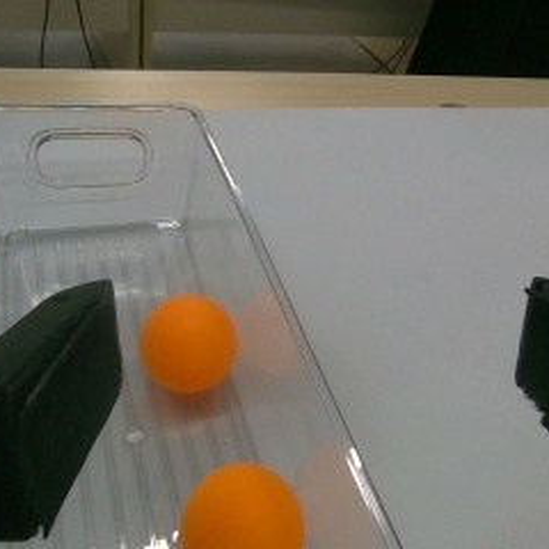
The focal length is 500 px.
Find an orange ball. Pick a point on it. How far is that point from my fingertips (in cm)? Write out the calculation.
Where the fingertips would meet: at (312, 307), depth ≈ 11.4 cm
Orange ball: at (186, 339), depth ≈ 19.3 cm
Ahead = object depth − fingertip depth = 19.3 − 11.4 = 7.9 cm
Right of the fingertips ≈ -4.2 cm
Down from the fingertips ≈ 1.8 cm
Total distance = √(ahead² + right² + down²) = √(7.9² + (-4.2)² + 1.8²) = 9.1 cm
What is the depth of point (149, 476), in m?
0.192
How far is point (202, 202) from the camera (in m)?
0.256
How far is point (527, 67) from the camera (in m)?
1.223
